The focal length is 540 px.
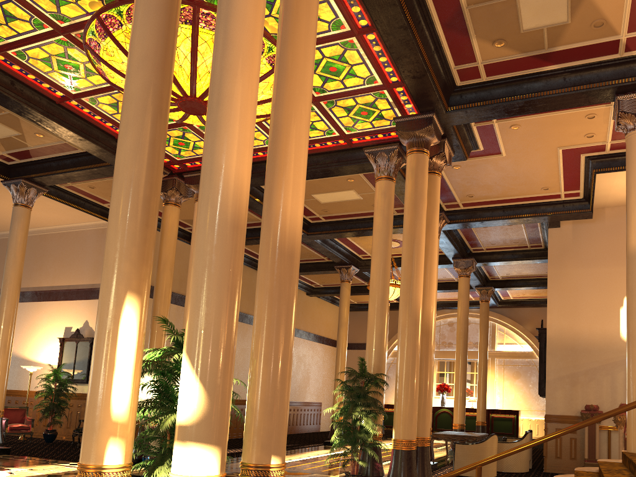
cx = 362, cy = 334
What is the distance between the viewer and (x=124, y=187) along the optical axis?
4.03m

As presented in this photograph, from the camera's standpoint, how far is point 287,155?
14.9 ft

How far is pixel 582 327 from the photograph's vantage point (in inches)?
503

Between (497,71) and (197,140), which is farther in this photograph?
(197,140)

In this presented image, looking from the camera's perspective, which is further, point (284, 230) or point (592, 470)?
point (592, 470)

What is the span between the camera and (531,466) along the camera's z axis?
1333cm

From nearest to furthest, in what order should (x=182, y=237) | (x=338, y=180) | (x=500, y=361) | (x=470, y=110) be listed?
(x=470, y=110) → (x=338, y=180) → (x=182, y=237) → (x=500, y=361)

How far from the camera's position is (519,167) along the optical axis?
1074cm

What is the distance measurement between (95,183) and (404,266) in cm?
847

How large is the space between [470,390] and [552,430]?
39.1 ft

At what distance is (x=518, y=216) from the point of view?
12.7 meters

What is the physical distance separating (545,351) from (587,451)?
2.50 metres

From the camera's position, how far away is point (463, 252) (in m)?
16.2

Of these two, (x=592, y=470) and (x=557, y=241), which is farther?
(x=557, y=241)

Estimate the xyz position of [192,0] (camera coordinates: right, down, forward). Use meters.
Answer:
(-2.07, -4.00, 6.48)

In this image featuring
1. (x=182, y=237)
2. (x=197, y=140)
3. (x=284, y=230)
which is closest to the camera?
(x=284, y=230)

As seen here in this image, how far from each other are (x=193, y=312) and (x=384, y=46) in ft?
17.5

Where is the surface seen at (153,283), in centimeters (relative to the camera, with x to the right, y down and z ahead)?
(-573, -141, 1487)

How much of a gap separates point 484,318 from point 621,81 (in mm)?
13054

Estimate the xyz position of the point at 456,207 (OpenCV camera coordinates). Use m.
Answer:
(2.28, -3.08, 13.09)

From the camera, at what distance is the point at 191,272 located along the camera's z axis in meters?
3.72

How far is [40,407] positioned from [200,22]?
38.5 ft

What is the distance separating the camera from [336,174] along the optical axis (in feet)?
35.2
